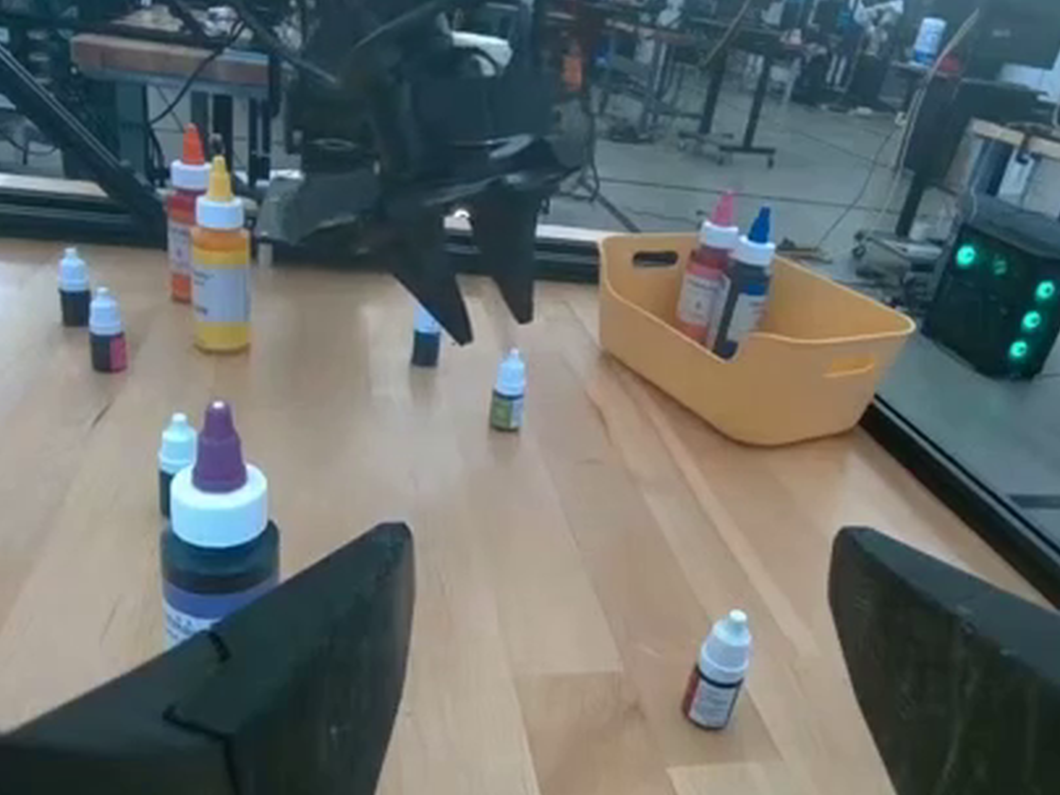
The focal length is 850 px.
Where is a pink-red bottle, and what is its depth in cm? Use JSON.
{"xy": [710, 257], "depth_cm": 60.1}
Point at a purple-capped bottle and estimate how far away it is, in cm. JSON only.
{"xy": [221, 532], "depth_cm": 24.0}
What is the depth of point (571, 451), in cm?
48.3
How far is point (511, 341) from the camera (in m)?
0.61
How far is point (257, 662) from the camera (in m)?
0.07
